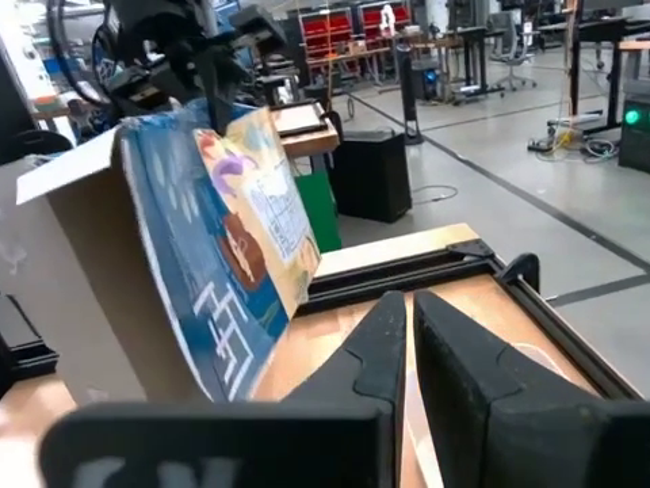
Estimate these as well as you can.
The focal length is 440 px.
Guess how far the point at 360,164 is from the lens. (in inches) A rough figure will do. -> Around 113 in
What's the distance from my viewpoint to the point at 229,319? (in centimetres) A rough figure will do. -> Around 32 cm
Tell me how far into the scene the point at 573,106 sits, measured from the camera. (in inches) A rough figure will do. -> Around 155 in
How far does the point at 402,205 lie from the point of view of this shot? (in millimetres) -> Around 2952 mm
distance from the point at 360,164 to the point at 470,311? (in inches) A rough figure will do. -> Around 93 in
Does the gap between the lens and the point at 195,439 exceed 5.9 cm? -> No
